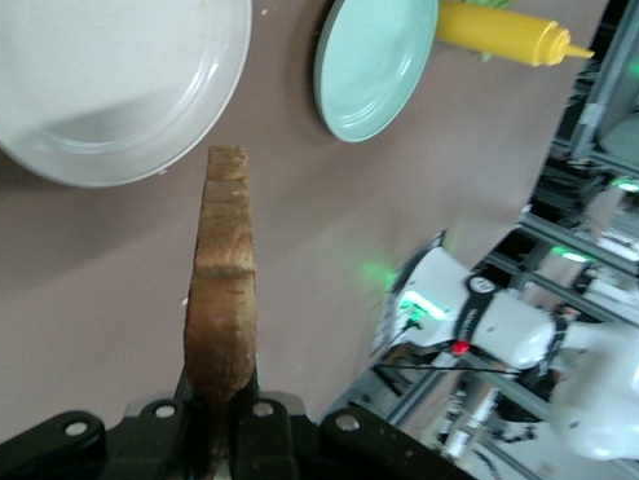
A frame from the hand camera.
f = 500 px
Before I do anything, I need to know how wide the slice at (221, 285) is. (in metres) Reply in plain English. Edge to edge, the slice at (221, 285) spans 0.016 m.
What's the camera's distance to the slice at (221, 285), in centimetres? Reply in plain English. The slice at (221, 285) sits 12.4 cm from the camera.
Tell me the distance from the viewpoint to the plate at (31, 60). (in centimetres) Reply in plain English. From where the picture was taken, the plate at (31, 60) is about 28.9 cm away.
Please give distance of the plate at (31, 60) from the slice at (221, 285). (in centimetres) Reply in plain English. The vector from the plate at (31, 60) to the slice at (221, 285) has a length of 22.5 cm.
